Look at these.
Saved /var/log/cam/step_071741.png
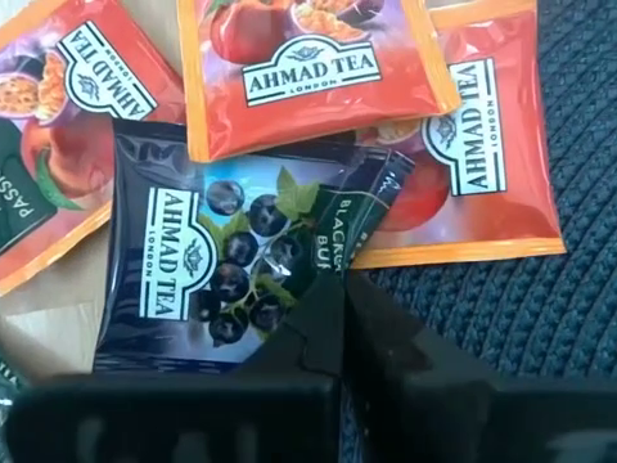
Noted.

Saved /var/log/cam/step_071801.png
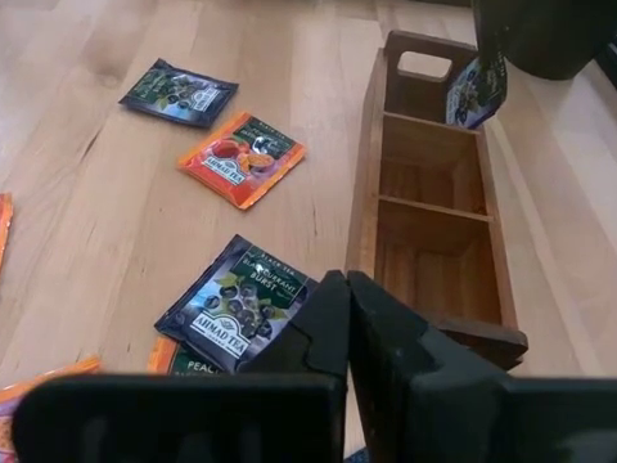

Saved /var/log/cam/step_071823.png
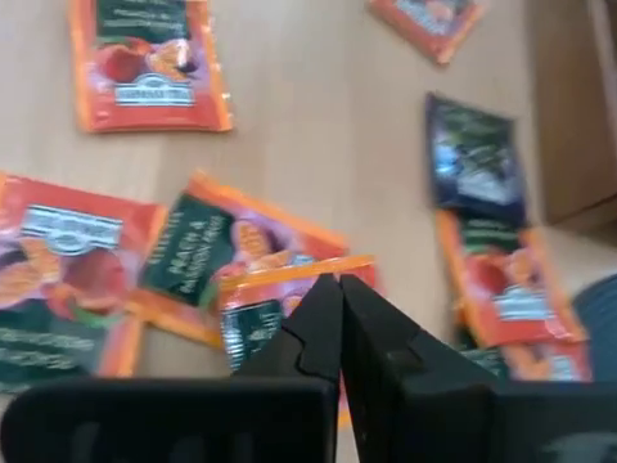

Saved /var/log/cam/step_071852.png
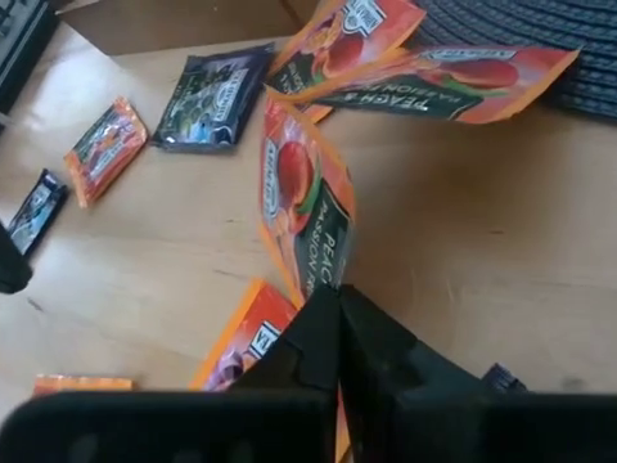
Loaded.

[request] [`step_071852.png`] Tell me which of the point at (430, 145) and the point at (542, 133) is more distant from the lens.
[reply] The point at (430, 145)
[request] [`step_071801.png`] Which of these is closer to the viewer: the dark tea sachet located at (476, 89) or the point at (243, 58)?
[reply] The dark tea sachet located at (476, 89)
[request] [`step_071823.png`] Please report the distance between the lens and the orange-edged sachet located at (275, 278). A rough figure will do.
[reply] Approximately 17 centimetres
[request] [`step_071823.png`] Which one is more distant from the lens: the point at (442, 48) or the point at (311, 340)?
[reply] The point at (442, 48)
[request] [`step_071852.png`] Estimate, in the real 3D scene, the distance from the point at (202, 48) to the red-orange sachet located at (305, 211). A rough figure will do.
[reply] Approximately 21 centimetres
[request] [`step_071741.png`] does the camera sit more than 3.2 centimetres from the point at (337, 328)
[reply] Yes
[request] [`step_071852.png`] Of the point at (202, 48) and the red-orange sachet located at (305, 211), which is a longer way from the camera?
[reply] The point at (202, 48)
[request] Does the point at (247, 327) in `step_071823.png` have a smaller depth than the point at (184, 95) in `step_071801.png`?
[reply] Yes
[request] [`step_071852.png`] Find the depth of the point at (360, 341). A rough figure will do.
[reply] Approximately 8 centimetres
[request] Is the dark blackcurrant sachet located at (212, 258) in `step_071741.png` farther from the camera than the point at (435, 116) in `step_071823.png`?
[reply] No
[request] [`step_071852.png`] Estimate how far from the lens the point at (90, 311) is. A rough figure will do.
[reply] Approximately 22 centimetres
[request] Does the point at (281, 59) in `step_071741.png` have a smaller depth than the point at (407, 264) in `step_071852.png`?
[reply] Yes
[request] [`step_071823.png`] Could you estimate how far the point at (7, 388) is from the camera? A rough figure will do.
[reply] Approximately 13 centimetres
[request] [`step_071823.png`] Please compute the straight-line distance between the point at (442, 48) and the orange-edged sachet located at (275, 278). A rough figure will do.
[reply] Approximately 20 centimetres
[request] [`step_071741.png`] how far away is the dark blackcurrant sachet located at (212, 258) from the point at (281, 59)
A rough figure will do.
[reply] Approximately 5 centimetres
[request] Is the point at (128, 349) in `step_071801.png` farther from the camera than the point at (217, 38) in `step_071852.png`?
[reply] No
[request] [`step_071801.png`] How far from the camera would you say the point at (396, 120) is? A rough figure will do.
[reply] Approximately 29 centimetres
